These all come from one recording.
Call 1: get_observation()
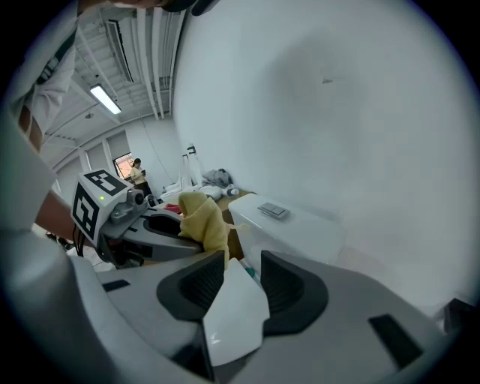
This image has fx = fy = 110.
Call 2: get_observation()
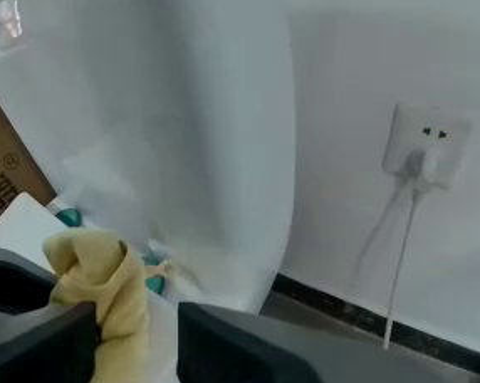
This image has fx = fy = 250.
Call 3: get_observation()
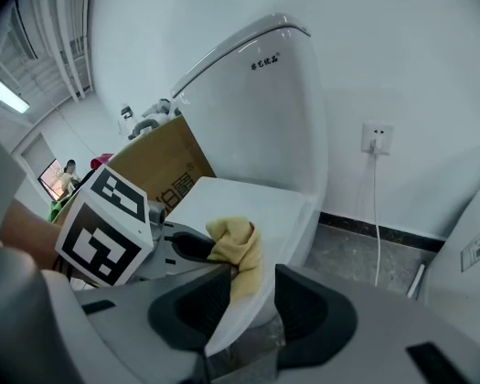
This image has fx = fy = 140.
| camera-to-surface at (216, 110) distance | 289 mm |
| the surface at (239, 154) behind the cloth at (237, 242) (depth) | 175 mm |
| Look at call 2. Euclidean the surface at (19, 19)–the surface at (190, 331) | 208 mm |
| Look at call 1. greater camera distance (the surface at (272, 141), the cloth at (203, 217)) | The surface at (272, 141) |
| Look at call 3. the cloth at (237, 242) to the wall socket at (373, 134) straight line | 429 mm |
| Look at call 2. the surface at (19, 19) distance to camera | 99 mm |
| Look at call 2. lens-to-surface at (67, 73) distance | 119 mm |
